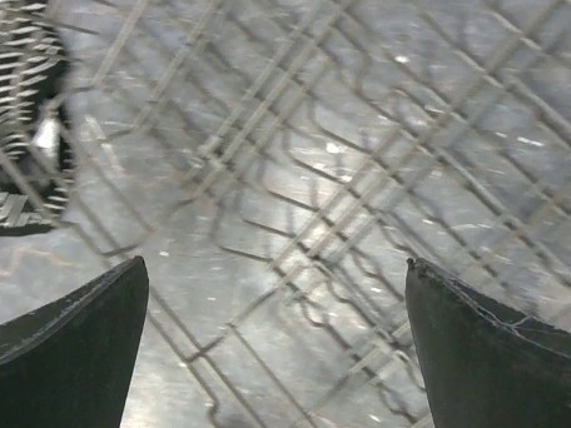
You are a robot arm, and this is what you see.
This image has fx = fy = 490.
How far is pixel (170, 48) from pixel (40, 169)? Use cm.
roughly 19.2 centimeters
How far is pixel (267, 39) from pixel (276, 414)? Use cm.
roughly 29.8 centimeters
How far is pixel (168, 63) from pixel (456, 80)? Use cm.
roughly 23.0 centimeters
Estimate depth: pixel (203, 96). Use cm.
roughly 39.5 centimeters
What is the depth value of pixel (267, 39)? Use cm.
roughly 36.5 centimeters
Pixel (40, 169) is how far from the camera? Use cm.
roughly 48.1 centimeters
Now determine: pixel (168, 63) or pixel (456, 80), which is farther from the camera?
pixel (168, 63)
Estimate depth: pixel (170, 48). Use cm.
roughly 40.3 centimeters
